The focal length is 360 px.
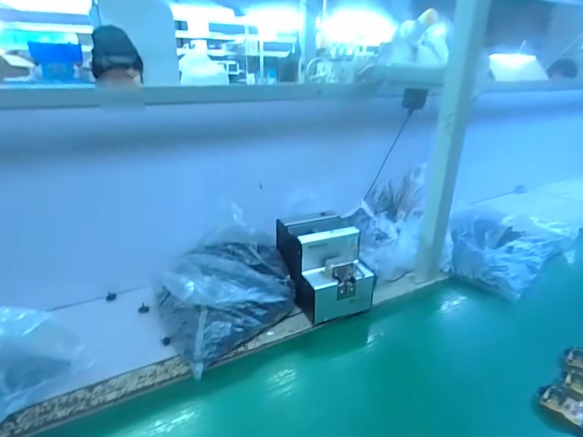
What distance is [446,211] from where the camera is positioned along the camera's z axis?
740mm

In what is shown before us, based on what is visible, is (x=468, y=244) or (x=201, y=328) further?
(x=468, y=244)

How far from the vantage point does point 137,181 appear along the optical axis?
1026 millimetres

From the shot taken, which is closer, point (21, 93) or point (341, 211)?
point (21, 93)

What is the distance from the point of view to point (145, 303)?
0.71 meters

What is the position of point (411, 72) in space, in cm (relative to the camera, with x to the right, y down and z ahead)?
(28.1, -34.2, 83.9)

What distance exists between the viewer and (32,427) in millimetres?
472

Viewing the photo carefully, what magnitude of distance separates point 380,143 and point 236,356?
61.8cm

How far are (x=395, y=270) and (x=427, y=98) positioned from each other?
41.3cm

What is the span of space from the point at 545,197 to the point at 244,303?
1465mm

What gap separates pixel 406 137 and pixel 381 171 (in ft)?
0.35

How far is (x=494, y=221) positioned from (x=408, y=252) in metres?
0.29

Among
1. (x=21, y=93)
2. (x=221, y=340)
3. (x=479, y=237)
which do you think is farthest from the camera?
(x=479, y=237)

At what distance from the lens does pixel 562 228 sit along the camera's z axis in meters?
0.95

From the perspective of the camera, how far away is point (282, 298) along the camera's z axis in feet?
2.12

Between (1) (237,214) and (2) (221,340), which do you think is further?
(1) (237,214)

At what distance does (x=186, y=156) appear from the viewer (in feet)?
3.51

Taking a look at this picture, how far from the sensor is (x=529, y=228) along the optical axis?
1.02 m

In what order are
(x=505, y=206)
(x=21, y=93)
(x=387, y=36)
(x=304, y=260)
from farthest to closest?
(x=505, y=206)
(x=387, y=36)
(x=21, y=93)
(x=304, y=260)

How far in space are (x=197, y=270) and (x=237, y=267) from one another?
2.80 inches

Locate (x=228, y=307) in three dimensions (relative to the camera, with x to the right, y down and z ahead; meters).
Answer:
(-0.105, 0.149, 0.598)

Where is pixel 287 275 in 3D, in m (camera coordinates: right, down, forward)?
(-0.008, 0.112, 0.702)

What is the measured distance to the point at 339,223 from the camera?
0.75 meters
